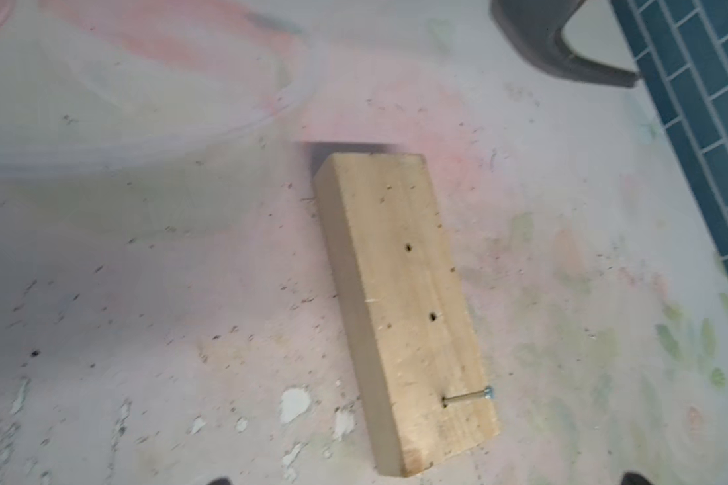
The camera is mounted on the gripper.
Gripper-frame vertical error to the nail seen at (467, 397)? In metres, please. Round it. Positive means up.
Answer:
-0.14
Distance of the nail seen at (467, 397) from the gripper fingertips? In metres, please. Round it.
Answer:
0.21
